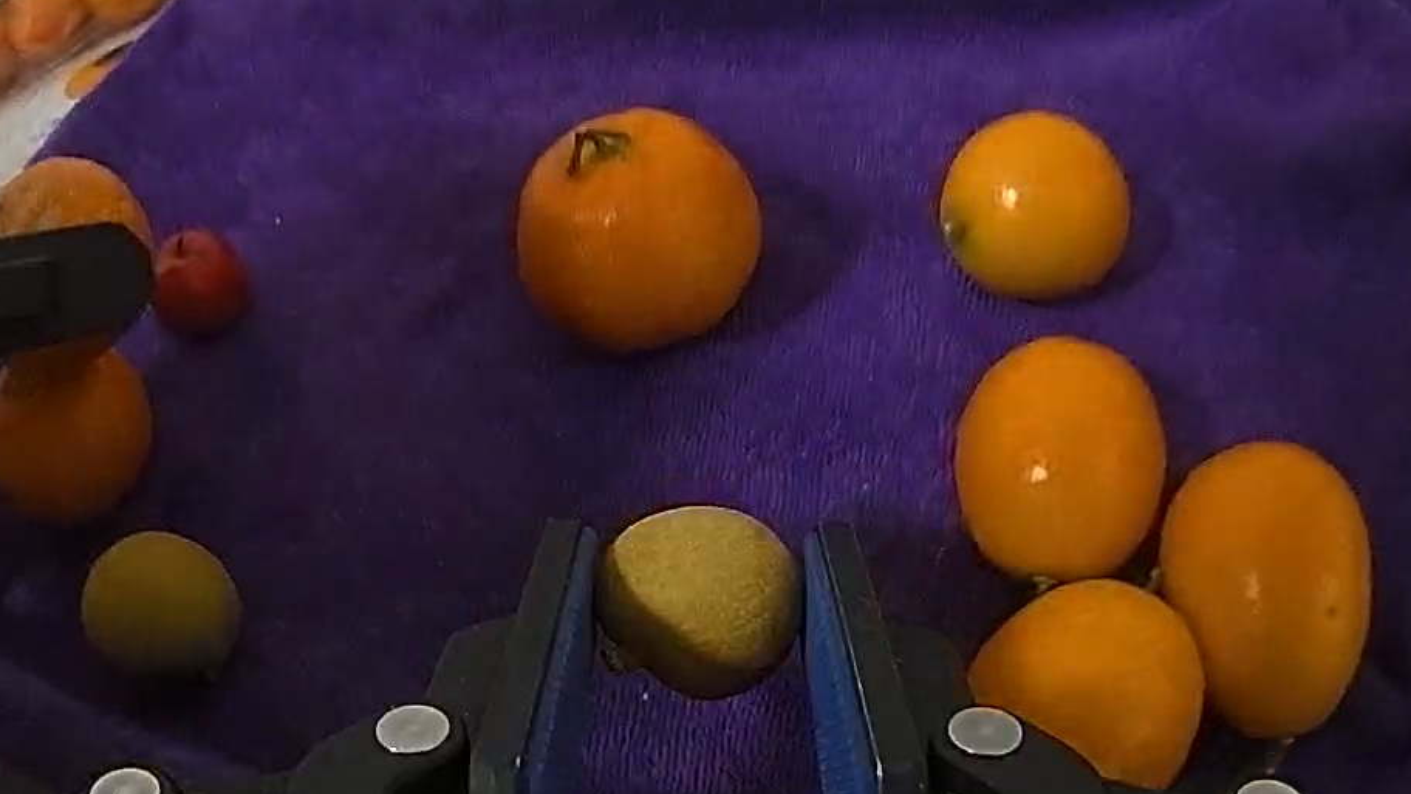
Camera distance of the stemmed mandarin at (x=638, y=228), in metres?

Around 0.156 metres.

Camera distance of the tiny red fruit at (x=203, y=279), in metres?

Around 0.190 metres.

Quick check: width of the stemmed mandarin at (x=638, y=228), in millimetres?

The stemmed mandarin at (x=638, y=228): about 42 millimetres.

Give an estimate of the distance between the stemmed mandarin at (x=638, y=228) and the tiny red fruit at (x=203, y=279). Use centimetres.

Roughly 10.5 centimetres in a straight line.

